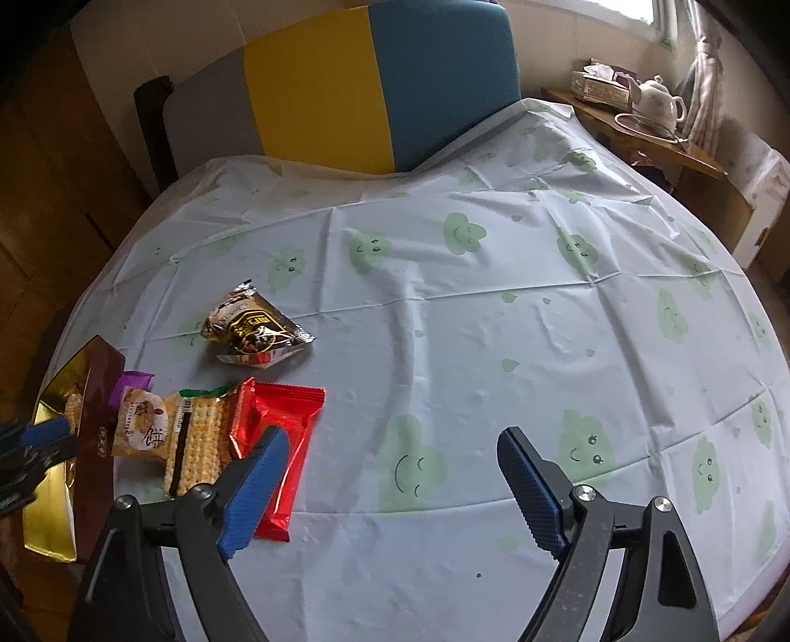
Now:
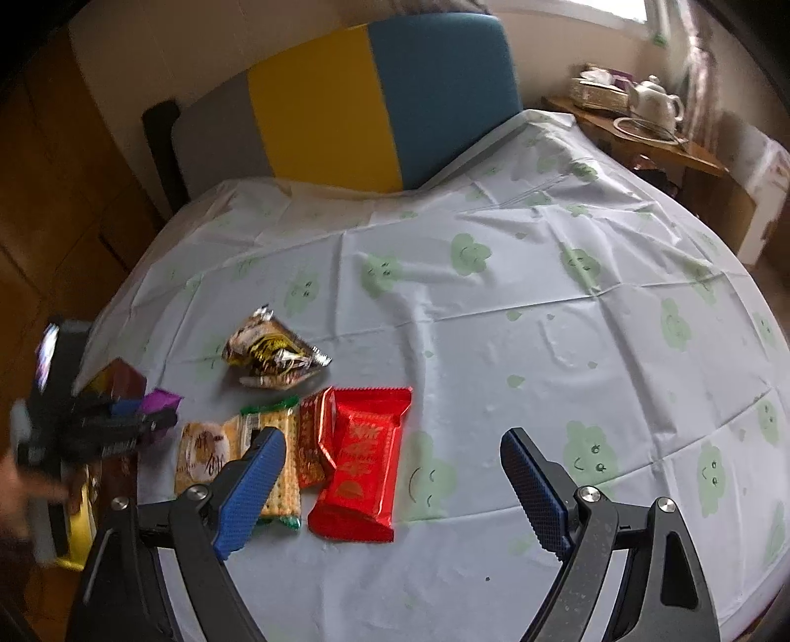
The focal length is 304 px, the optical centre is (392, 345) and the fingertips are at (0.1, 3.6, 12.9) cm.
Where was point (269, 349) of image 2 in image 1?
[250, 325]
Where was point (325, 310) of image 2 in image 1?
[310, 286]
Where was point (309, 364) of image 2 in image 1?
[292, 341]
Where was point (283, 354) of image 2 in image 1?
[264, 330]
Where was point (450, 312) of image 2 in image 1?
[441, 291]
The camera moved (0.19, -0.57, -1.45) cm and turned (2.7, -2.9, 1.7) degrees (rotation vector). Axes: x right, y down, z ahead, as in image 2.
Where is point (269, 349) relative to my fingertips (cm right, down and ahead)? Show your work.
Match in image 1: (250, 325)
Lens distortion: small
Without the rotation = (250, 325) rotated by (-2.7, 2.9, -1.7) degrees = (268, 344)
Disparity in y = 344 - 349 = -5 px, too small to triangulate
Estimated depth ~ 24.7 cm
Right of the camera ~ -10.6 cm
Down from the camera ~ 0.3 cm
From the fingertips = (right, down, depth) - fingertips = (-10.6, 0.3, 24.7) - (0.1, 3.6, 12.9) = (-10.7, -3.3, 11.8) cm
Is that point where the fingertips would close? no
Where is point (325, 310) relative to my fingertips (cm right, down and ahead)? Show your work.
Match in image 1: (310, 286)
Lens distortion: small
Without the rotation = (310, 286) rotated by (-2.7, 2.9, -1.7) degrees = (325, 304)
Disparity in y = 304 - 310 = -6 px, too small to triangulate
Estimated depth ~ 30.1 cm
Right of the camera ~ -6.8 cm
Down from the camera ~ -3.5 cm
From the fingertips = (right, down, depth) - fingertips = (-6.8, -3.5, 30.1) - (0.1, 3.6, 12.9) = (-6.9, -7.1, 17.2) cm
Is that point where the fingertips would close? no
